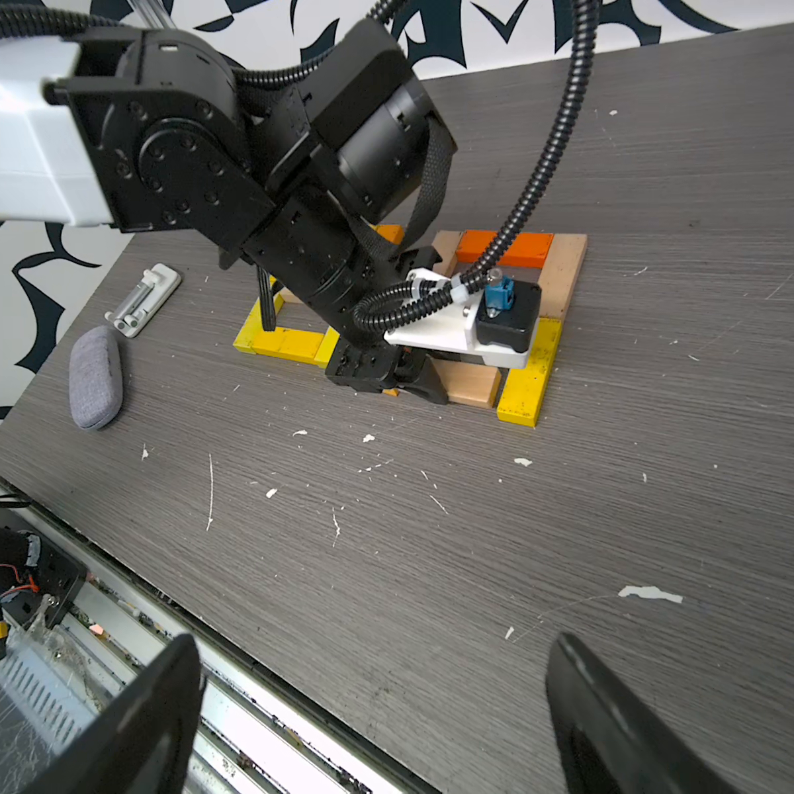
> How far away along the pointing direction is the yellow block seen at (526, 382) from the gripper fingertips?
0.260 m
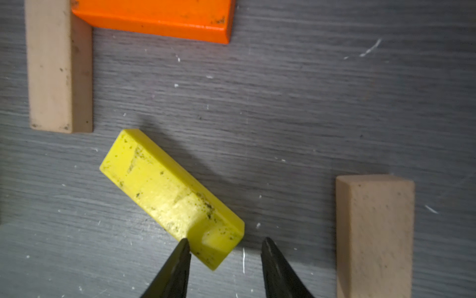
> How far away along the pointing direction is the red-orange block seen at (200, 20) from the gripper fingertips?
0.040 m
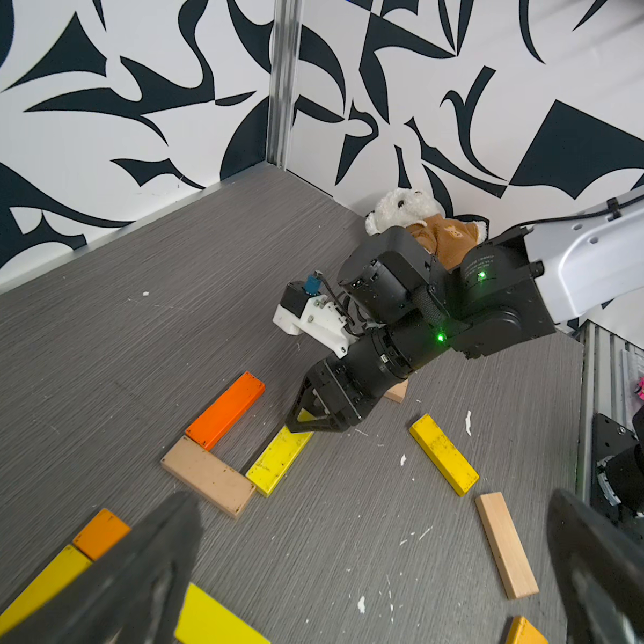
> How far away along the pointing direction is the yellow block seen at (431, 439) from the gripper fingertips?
0.262 m
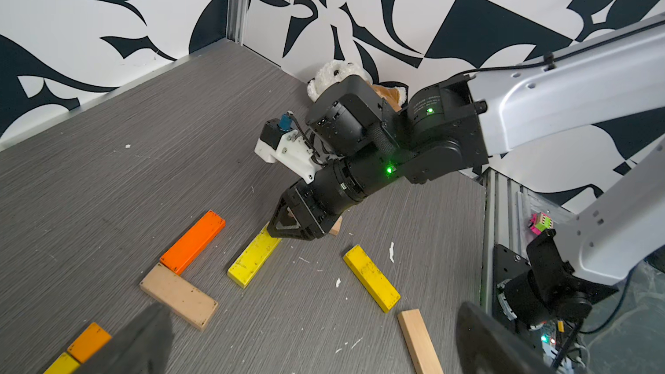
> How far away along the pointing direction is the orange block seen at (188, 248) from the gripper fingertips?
0.232 m
